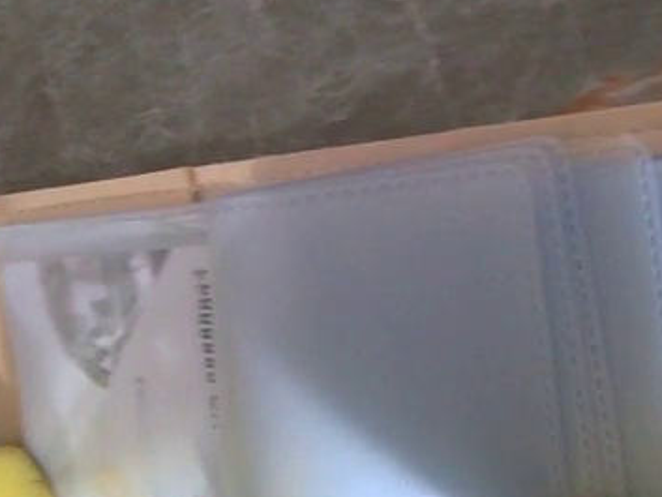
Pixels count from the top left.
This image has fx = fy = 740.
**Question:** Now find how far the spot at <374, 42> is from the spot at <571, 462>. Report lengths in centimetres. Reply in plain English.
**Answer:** The segment joining the spot at <571, 462> and the spot at <374, 42> has a length of 6.4 centimetres.

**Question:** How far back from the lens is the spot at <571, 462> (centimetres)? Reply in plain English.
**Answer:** Along the camera's viewing axis, the spot at <571, 462> is 8.5 centimetres out.

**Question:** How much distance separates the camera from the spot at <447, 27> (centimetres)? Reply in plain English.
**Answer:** Relative to the camera, the spot at <447, 27> sits at a depth of 10.1 centimetres.

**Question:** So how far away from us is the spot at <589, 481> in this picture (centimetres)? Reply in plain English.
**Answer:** The distance between the lens and the spot at <589, 481> is 8.4 centimetres.

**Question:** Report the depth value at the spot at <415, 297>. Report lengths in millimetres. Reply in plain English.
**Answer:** Looking through the camera, the spot at <415, 297> is about 91 millimetres away.

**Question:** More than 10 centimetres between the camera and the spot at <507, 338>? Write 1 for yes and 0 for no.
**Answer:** 0

